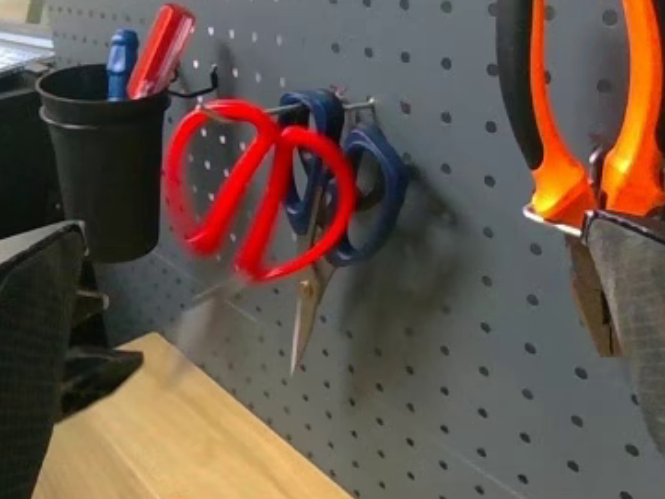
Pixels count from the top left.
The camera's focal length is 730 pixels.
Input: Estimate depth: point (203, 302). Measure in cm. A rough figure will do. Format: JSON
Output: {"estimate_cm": 60}
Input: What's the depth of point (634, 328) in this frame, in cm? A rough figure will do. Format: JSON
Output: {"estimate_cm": 10}
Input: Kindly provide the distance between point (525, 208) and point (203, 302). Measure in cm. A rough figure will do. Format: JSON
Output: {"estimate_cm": 35}
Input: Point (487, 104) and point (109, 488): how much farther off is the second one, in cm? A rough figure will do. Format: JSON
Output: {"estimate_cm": 22}
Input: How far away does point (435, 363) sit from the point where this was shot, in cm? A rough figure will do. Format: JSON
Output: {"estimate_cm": 38}
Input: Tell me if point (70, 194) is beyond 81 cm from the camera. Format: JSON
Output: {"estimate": false}
